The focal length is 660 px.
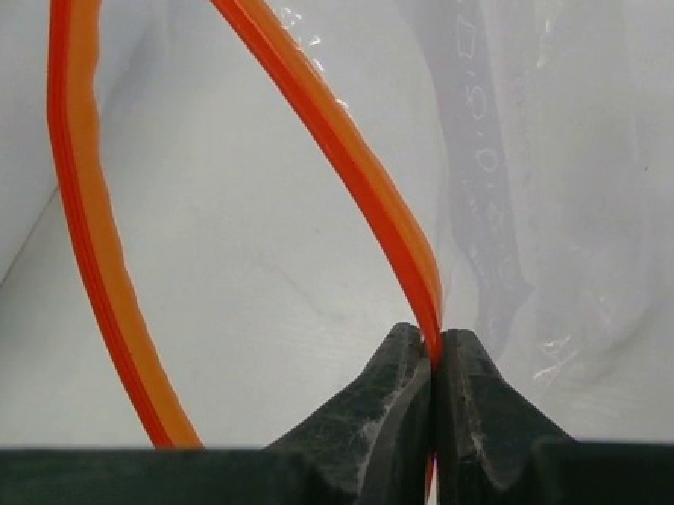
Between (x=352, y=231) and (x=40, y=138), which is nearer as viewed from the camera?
(x=352, y=231)

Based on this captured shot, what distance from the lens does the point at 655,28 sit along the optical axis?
0.405m

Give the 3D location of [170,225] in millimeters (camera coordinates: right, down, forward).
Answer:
(-111, -19, 474)

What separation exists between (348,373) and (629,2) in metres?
0.308

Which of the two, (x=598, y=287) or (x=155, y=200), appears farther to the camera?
(x=155, y=200)

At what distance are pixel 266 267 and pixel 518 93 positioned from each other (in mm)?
201

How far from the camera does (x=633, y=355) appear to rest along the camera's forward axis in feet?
1.140

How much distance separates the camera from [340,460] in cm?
7.8

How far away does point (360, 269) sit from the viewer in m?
0.418

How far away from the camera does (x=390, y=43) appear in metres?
0.456

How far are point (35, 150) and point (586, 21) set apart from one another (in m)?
0.379

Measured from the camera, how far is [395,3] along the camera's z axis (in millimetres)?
465

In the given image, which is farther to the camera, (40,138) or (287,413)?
(40,138)

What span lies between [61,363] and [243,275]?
0.445ft

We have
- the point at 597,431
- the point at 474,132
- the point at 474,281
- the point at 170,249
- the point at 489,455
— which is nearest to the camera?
the point at 489,455

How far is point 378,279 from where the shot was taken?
41.2cm

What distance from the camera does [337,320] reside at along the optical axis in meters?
0.412

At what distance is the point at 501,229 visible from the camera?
39.2 cm

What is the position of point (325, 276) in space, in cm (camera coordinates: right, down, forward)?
(-0.6, 1.6, 42.5)

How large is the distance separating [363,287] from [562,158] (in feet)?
0.490

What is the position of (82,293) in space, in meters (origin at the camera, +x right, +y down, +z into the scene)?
(-0.170, 0.028, 0.479)

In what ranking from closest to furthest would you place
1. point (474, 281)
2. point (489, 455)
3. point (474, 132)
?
point (489, 455), point (474, 281), point (474, 132)

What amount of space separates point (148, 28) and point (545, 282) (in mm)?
366
